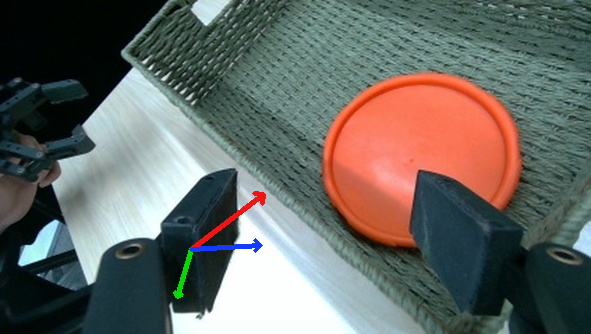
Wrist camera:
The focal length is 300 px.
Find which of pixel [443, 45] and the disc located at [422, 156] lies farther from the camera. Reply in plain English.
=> Between pixel [443, 45] and the disc located at [422, 156], the object deeper in the scene is pixel [443, 45].
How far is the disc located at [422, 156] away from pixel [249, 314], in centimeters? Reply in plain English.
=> The estimated distance from pixel [249, 314] to the disc located at [422, 156] is 20.6 centimeters.
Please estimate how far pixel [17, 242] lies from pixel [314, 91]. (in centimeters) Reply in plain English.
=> The straight-line distance between pixel [17, 242] and pixel [314, 91] is 48.0 centimeters.
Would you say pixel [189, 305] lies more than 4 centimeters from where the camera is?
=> Yep
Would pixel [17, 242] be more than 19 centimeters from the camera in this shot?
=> Yep
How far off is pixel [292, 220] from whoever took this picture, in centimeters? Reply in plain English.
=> Pixel [292, 220] has a depth from the camera of 29.3 centimeters.
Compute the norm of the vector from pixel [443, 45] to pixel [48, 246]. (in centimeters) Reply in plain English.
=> The distance from pixel [443, 45] to pixel [48, 246] is 203.1 centimeters.
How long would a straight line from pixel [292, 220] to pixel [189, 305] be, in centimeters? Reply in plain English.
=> Taking depth into account, pixel [292, 220] and pixel [189, 305] are 22.3 centimeters apart.
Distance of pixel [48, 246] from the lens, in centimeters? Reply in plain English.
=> Pixel [48, 246] has a depth from the camera of 159.8 centimeters.
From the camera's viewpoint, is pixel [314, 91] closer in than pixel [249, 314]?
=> Nope
